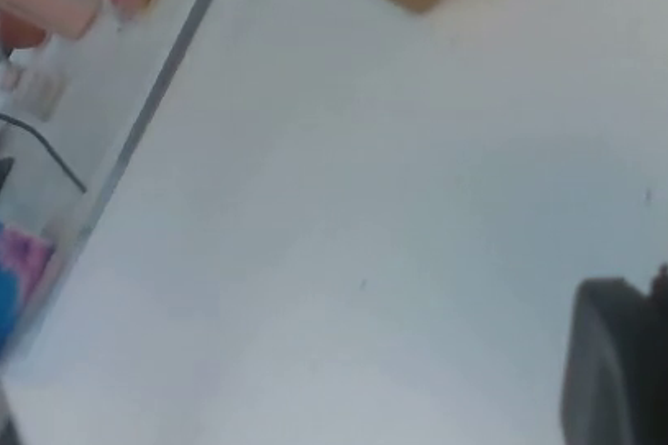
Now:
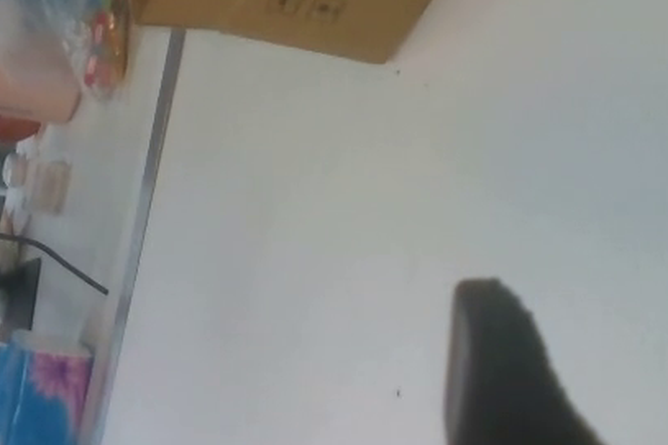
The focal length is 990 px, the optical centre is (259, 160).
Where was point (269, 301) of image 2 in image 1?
[257, 202]
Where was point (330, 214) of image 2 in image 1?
[336, 134]
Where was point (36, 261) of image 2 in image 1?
[8, 160]
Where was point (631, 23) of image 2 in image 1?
[647, 5]
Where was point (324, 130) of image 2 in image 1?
[346, 65]
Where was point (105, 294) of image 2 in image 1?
[82, 192]
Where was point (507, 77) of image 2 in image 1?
[530, 36]
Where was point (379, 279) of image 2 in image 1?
[371, 189]
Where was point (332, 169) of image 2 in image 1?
[346, 98]
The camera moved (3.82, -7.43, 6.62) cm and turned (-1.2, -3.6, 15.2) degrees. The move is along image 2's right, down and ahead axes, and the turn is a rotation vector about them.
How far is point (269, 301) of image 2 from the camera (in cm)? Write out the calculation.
In image 1: (257, 202)
Lens distortion: small
Without the rotation = (257, 202) rotated by (1.2, 3.6, -15.2) degrees = (327, 172)
Parallax in y = 172 - 301 = -129 px
Pixels from centre = 172 - 160 = 12 px
Depth = (focal length * move down - pixels from centre * move ahead) / parallax = (990 * (-7.43) - 12 * 6.62) / (-129) = (-7355.7 - 79.44) / (-129) = -7435.14 / (-129) = 57.6 cm
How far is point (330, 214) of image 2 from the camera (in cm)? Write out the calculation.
In image 1: (336, 134)
Lens distortion: small
Without the rotation = (336, 134) rotated by (1.2, 3.6, -15.2) degrees = (386, 86)
Parallax in y = 86 - 214 = -128 px
Pixels from centre = 86 - 160 = -74 px
Depth = (focal length * move down - pixels from centre * move ahead) / parallax = (990 * (-7.43) - (-74) * 6.62) / (-128) = (-7355.7 - (-489.88)) / (-128) = -6865.82 / (-128) = 53.6 cm
